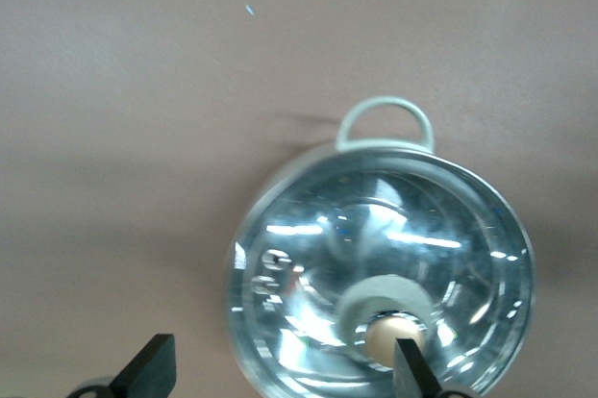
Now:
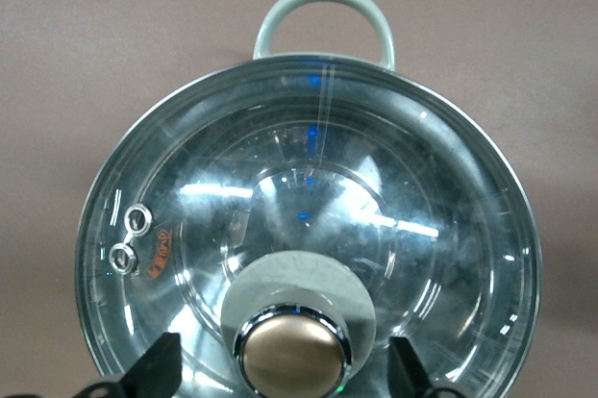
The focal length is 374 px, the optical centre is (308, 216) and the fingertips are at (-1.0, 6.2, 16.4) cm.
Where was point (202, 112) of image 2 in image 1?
[298, 184]
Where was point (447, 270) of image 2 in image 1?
[465, 272]
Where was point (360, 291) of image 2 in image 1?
[424, 299]
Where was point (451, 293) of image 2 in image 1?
[469, 289]
